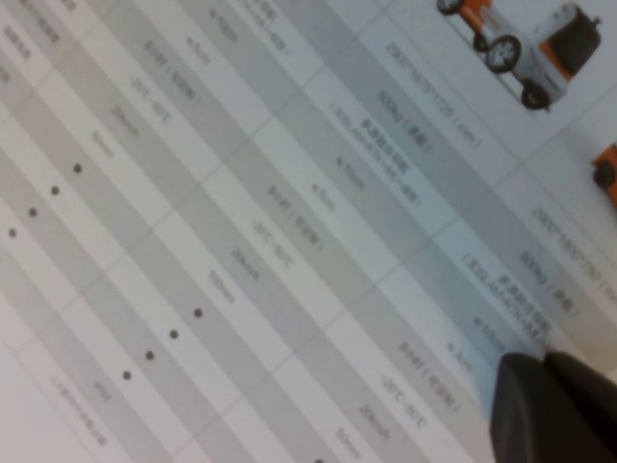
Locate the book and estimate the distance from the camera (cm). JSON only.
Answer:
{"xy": [241, 241], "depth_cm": 13.6}

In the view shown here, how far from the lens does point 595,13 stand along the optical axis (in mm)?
121

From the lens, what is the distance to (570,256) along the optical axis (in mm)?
123

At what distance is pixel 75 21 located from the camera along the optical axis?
14.2cm

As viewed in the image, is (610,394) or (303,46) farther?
(303,46)

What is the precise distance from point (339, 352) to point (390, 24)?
2.89 inches

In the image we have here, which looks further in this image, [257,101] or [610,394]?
[257,101]

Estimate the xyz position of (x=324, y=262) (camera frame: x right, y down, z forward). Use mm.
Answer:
(4, 4, 132)

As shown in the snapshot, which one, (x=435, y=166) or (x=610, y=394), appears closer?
(x=610, y=394)

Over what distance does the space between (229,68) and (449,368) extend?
84 mm

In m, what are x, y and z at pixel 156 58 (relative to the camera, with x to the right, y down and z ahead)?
(-0.035, -0.044, 0.138)

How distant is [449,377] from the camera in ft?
0.420

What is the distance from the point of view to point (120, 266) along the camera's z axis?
0.142m

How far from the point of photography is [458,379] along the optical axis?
0.419 ft

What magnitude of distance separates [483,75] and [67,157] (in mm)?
98

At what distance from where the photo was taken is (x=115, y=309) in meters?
0.143

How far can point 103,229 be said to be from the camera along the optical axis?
142 millimetres

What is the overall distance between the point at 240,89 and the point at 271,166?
1.9 cm
